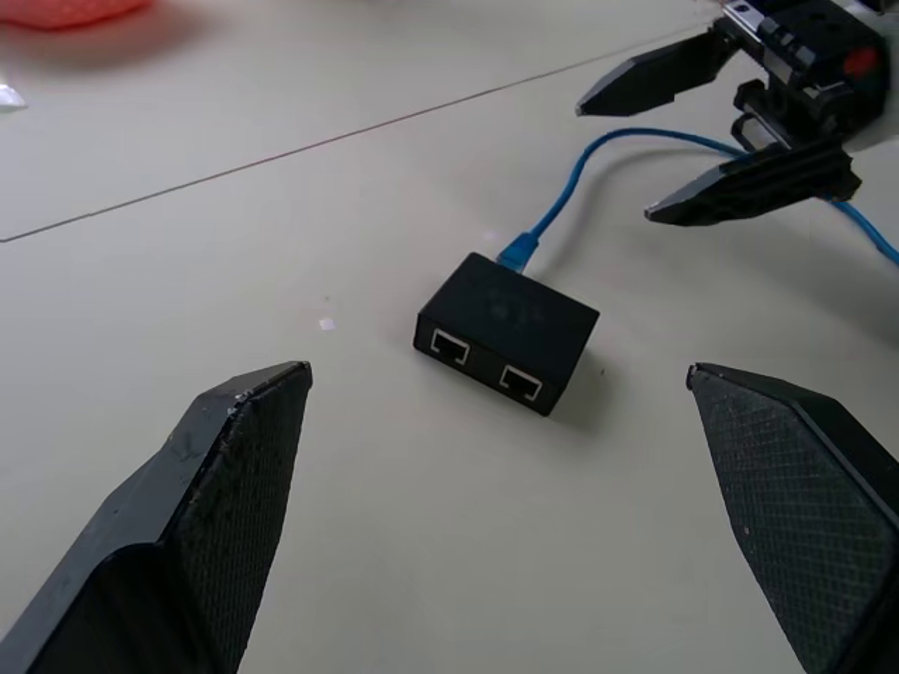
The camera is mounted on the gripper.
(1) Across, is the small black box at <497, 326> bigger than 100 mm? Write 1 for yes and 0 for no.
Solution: 0
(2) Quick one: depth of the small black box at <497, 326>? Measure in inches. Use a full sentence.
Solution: The range from the camera to the small black box at <497, 326> is 8.1 in.
